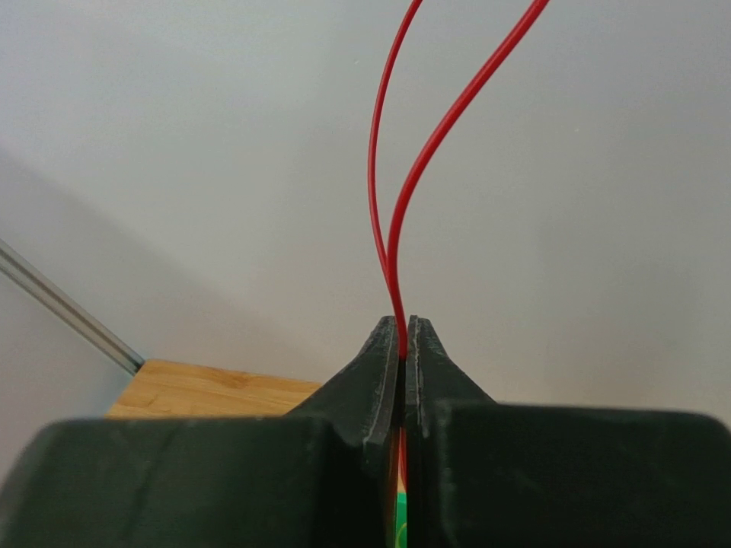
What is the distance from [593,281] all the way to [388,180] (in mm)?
189

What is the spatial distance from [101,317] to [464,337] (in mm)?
715

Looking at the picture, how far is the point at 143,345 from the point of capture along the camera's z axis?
96.5cm

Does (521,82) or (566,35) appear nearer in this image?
(566,35)

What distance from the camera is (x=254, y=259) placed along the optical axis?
57.8 cm

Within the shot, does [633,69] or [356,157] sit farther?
[356,157]

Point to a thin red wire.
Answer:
(394, 229)

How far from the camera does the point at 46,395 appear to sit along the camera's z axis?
0.910m

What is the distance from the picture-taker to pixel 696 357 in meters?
0.412

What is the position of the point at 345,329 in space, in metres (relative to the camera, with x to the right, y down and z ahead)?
(-0.024, 0.070, 0.618)

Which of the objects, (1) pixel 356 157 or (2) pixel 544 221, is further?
(1) pixel 356 157

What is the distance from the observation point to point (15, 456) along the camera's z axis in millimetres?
871

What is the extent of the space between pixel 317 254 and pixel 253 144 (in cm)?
13.5

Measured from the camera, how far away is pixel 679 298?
1.220ft

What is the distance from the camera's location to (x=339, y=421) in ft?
0.250

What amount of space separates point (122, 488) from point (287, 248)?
50.5 centimetres

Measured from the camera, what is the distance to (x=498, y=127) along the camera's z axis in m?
0.326

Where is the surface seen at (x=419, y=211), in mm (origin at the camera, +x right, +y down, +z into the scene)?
(47, -53, 413)
